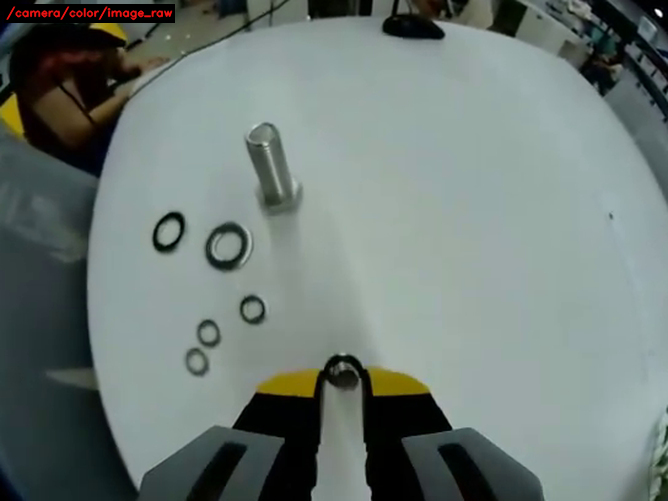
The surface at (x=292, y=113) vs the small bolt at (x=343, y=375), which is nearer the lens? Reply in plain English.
Depth-wise, of the surface at (x=292, y=113) and the small bolt at (x=343, y=375), the nearer is the small bolt at (x=343, y=375).
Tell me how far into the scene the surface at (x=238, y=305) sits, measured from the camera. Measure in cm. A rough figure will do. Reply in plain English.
In this image, the depth of the surface at (x=238, y=305) is roughly 16 centimetres.
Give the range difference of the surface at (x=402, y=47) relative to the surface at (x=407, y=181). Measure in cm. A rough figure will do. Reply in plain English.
The depth offset of the surface at (x=402, y=47) relative to the surface at (x=407, y=181) is 9 centimetres.
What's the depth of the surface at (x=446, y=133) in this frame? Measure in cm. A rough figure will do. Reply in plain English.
The surface at (x=446, y=133) appears at a camera distance of 21 centimetres.
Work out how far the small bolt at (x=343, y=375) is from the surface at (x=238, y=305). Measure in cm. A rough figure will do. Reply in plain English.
The distance from the small bolt at (x=343, y=375) to the surface at (x=238, y=305) is 8 centimetres.
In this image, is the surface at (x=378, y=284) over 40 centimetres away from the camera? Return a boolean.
false
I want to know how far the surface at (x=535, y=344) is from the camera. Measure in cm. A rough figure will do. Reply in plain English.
The surface at (x=535, y=344) lies at roughly 14 centimetres from the camera.
